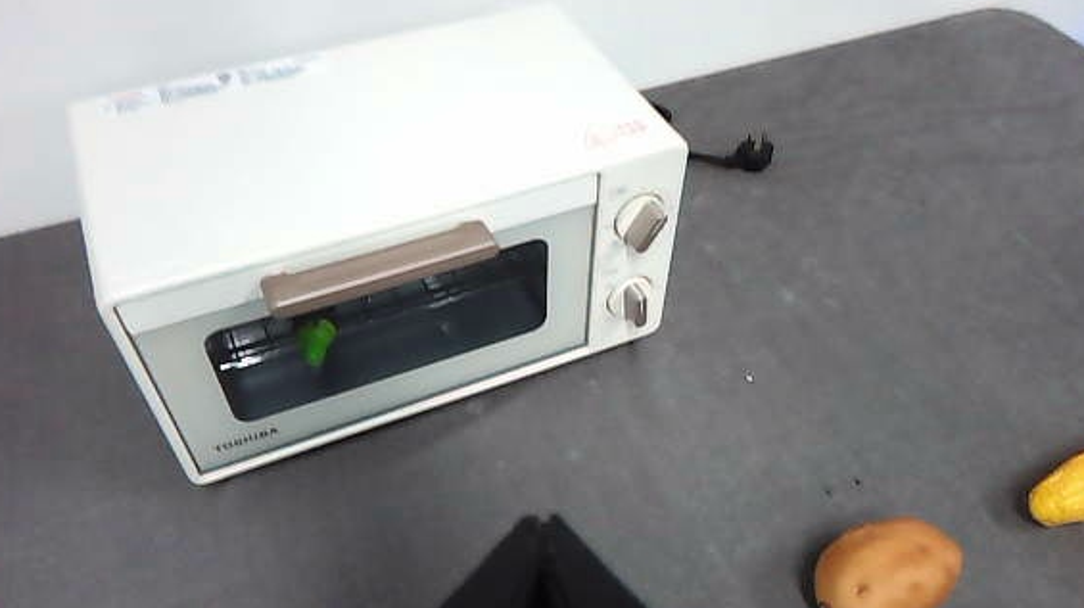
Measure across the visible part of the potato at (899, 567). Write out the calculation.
Actual size ≈ 9.2 cm
Endpoints: (819, 598), (959, 545)
Size in pixels = √((959 - 819)² + (598 - 545)²) = 150 px
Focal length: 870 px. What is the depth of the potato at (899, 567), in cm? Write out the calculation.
Depth = focal length · actual size / size in pixels = 870 · 9.2 / 150 = 53.4 cm
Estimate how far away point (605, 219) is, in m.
0.568
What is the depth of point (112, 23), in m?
0.708
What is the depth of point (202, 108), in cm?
56.9
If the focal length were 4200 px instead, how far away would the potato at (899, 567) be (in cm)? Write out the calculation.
Depth = focal length · actual size / size in pixels = 4200 · 9.2 / 150 = 257.6 cm
